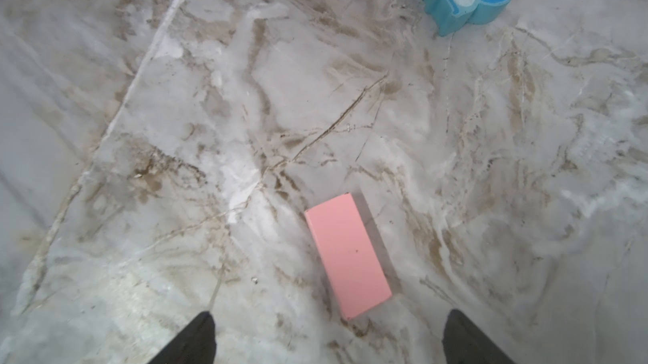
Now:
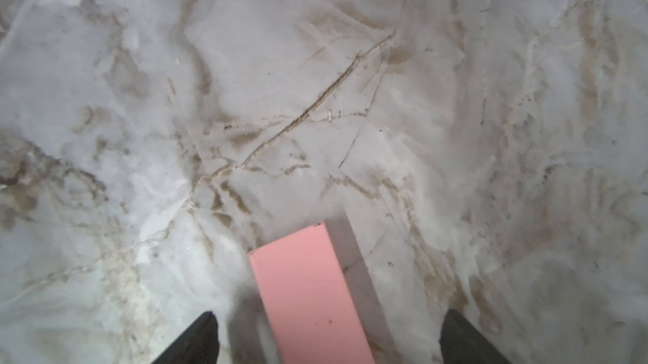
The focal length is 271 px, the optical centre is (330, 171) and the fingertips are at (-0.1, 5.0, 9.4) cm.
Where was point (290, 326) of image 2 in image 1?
[332, 253]
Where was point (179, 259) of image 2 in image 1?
[255, 220]
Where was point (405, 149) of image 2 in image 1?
[398, 149]
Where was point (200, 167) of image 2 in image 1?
[265, 161]
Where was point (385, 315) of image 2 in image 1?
[388, 254]
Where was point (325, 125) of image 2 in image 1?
[345, 133]
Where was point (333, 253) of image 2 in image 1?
[357, 211]
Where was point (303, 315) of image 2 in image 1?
[340, 248]
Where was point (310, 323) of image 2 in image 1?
[345, 251]
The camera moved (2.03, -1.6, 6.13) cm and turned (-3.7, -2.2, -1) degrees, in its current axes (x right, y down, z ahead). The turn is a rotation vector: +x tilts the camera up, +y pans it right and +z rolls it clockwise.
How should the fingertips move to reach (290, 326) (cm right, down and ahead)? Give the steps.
Match in image 1: (332, 253)
Lens distortion: small
Corrected for the turn = (332, 253) rotated by (3.7, 2.2, 1) degrees = (341, 234)
Parallax in y = 234 - 326 = -92 px
Pixels from centre = 234 - 171 = 63 px
Depth = (focal length * move down - pixels from centre * move ahead) / parallax = (271 * (-1.6) - 63 * 6.13) / (-92) = (-433.6 - 386.19) / (-92) = -819.79 / (-92) = 8.9 cm
Right of the camera ~ -1.3 cm
Down from the camera ~ 4.8 cm
From the fingertips = (right, down, depth) - fingertips = (-1.3, 4.8, 8.9) - (-0.1, 5.0, 9.4) = (-1.2, -0.2, -0.5) cm
Between the fingers? yes
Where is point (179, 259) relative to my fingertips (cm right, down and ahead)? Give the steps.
Match in image 1: (255, 220)
Lens distortion: small
Corrected for the turn = (255, 220) rotated by (3.7, 2.2, 1) degrees = (266, 201)
Parallax in x = 266 - 179 = 87 px
Pixels from centre = 266 - 330 = -64 px
Depth = (focal length * move right - pixels from centre * move ahead) / parallax = (271 * 2.03 - (-64) * 6.13) / 87 = (550.13 - (-392.32)) / 87 = 942.45 / 87 = 10.8 cm
Right of the camera ~ -6.0 cm
Down from the camera ~ 3.3 cm
From the fingertips = (right, down, depth) - fingertips = (-6.0, 3.3, 10.8) - (-0.1, 5.0, 9.4) = (-5.9, -1.7, 1.4) cm
Between the fingers? no
